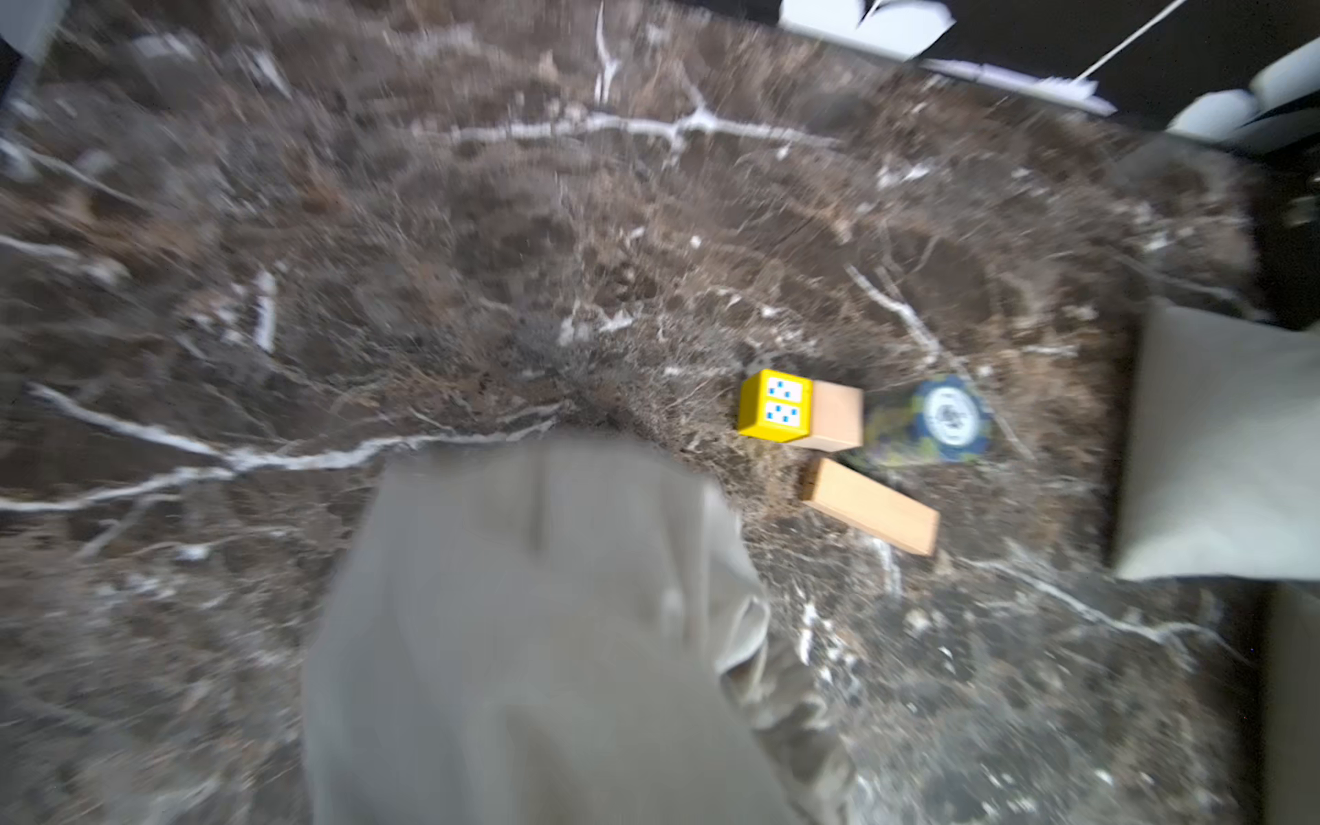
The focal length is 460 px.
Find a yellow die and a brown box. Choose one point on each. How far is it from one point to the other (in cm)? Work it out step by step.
Yellow die: at (777, 393), depth: about 24.3 cm
Brown box: at (841, 491), depth: about 25.5 cm
Offset across the image: about 6.3 cm
Depth offset = 25.5 - 24.3 = 1.2 cm
Distance = sqrt(offset across the image^2 + depth offset^2) = sqrt(6.3^2 + 1.2^2) = 6.4 cm
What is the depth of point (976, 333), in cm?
31.6
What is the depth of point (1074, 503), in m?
0.300
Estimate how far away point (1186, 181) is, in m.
0.394
